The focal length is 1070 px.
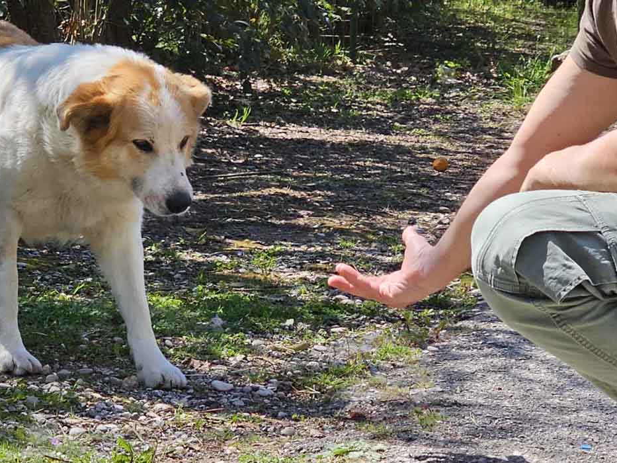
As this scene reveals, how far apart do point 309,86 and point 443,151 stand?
2571 millimetres

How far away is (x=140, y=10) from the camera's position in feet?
28.3

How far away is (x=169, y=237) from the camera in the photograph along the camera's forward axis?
6.04 metres

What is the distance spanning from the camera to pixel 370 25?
45.1 feet

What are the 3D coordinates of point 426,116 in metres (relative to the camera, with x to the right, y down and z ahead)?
(1.15, -1.11, 10.34)

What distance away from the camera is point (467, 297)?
5.06 metres

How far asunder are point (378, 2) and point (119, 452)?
30.8 ft

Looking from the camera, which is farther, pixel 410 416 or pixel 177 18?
pixel 177 18

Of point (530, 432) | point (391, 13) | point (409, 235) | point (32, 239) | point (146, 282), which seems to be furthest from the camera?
point (391, 13)

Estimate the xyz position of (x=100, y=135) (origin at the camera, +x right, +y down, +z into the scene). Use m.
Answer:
(-0.75, -0.35, 3.87)

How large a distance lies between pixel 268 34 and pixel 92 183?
6774 mm

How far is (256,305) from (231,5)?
15.6 feet

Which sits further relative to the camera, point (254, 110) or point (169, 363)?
point (254, 110)

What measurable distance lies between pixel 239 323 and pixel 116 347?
0.60m

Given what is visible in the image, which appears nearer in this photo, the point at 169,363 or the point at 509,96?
the point at 169,363

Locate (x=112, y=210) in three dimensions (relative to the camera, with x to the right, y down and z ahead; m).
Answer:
(-0.76, -0.08, 4.11)

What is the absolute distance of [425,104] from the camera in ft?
35.8

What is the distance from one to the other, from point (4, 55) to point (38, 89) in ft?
1.47

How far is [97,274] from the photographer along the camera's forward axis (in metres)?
5.34

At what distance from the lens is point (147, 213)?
619cm

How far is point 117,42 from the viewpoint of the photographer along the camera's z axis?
838cm

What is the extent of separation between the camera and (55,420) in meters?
3.52

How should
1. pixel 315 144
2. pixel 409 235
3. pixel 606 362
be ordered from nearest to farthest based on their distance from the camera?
pixel 606 362 < pixel 409 235 < pixel 315 144
